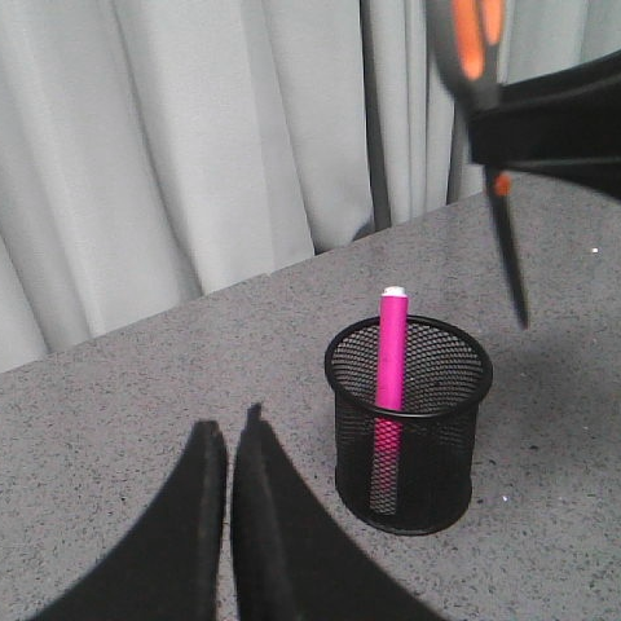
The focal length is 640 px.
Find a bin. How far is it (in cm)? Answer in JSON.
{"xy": [409, 422], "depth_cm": 31.7}
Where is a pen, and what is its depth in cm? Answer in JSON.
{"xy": [388, 388], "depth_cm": 34.6}
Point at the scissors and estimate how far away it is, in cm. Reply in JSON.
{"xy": [489, 144], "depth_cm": 25.9}
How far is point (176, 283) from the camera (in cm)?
60.5
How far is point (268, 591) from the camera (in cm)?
6.5
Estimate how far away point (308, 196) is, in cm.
66.7
